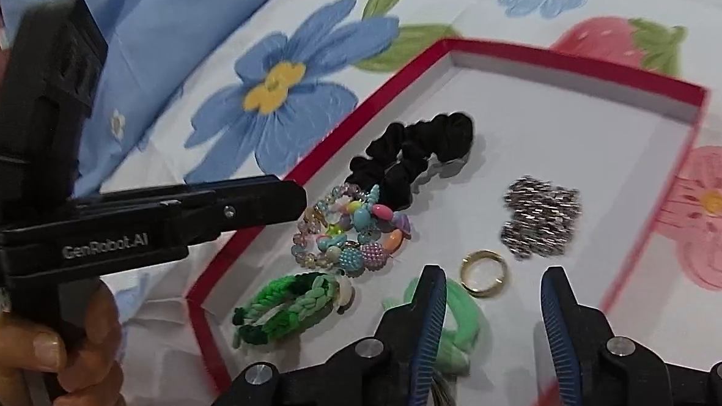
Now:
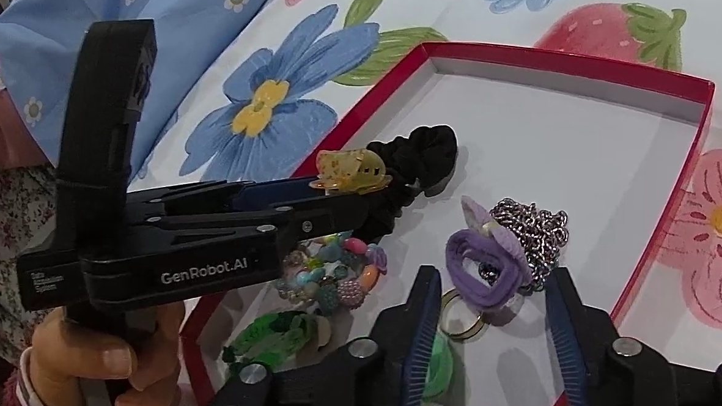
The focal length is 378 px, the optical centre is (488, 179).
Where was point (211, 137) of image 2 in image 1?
[221, 113]
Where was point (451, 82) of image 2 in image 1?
[469, 75]
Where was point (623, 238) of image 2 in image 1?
[628, 213]
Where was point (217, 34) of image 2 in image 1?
[229, 15]
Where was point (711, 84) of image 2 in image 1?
[704, 90]
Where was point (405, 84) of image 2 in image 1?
[425, 74]
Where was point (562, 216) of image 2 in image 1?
[575, 193]
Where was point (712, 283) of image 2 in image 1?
[703, 253]
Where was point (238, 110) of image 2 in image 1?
[250, 88]
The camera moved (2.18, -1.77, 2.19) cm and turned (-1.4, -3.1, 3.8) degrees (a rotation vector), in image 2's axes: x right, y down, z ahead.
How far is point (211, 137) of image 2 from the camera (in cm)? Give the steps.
In image 1: (221, 113)
Lens distortion: too large to triangulate
Depth by eye: about 34.6 cm
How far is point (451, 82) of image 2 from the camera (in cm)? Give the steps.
In image 1: (469, 75)
Lens distortion: small
With the camera's turn undone = (469, 75) rotated by (1.4, 3.1, -3.8) degrees = (482, 66)
Shift in x = 482 - 451 = 31 px
Pixels from centre = 482 - 488 = -6 px
Depth = (focal length * move right - pixels from centre * move ahead) / shift = (378 * 2.18 - (-6) * 2.19) / 31 = (824.04 - (-13.14)) / 31 = 837.18 / 31 = 27.0 cm
